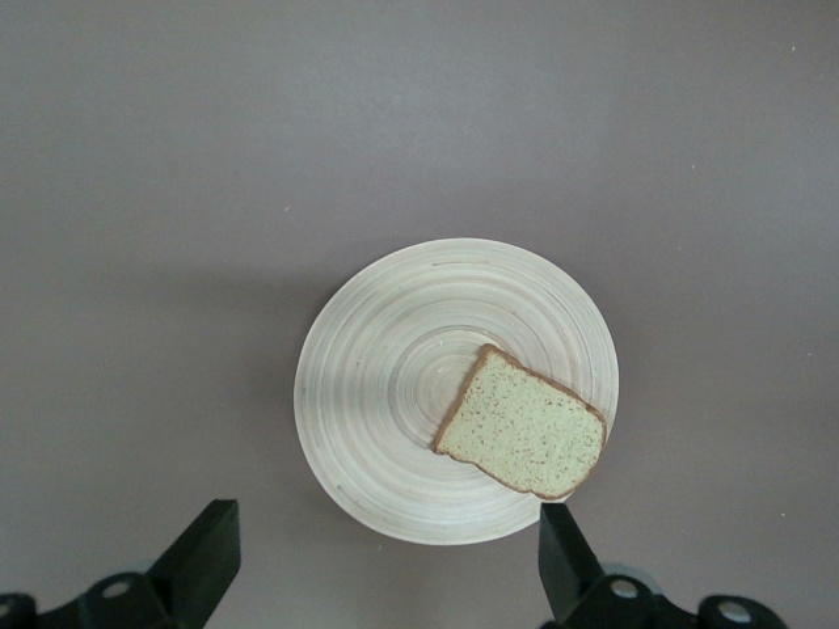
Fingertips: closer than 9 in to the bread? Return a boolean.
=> False
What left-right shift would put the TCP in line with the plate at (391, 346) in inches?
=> left 0.8
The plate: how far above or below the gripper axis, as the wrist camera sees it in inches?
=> up 0.4
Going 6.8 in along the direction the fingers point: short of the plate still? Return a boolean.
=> True
